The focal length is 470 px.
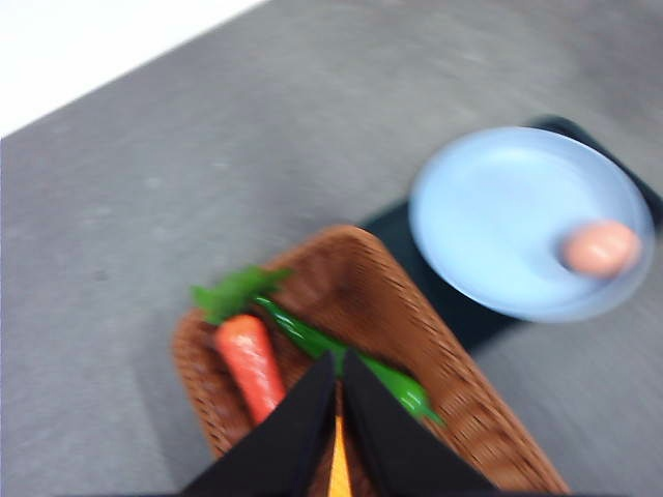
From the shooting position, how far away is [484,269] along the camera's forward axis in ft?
1.483

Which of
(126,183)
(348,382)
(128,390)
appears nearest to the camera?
(348,382)

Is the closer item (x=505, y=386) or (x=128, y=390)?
(x=505, y=386)

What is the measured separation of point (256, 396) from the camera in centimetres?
37.7

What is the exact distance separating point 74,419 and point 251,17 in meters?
0.570

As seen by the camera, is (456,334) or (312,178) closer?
(456,334)

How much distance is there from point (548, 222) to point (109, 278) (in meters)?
0.462

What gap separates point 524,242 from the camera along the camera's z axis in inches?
18.13

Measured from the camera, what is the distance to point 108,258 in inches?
20.64

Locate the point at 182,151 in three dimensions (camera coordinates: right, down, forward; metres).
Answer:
(-0.201, -0.120, 0.586)

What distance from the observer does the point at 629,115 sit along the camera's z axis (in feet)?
1.701

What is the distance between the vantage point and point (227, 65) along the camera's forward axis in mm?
650

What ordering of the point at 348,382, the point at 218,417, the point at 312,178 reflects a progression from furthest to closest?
1. the point at 312,178
2. the point at 218,417
3. the point at 348,382

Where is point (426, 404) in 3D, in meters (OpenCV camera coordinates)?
(0.063, 0.122, 0.367)

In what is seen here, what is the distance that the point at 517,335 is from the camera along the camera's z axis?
16.66 inches

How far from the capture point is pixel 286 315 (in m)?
0.405

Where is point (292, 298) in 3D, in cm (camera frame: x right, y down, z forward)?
(-4.8, 4.7, 43.0)

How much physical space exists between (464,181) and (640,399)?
0.830 ft

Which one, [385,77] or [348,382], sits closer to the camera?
[348,382]

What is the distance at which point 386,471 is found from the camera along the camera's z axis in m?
0.072

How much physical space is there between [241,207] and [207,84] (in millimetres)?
216

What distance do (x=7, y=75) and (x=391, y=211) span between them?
50.7cm

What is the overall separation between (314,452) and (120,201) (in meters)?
0.553
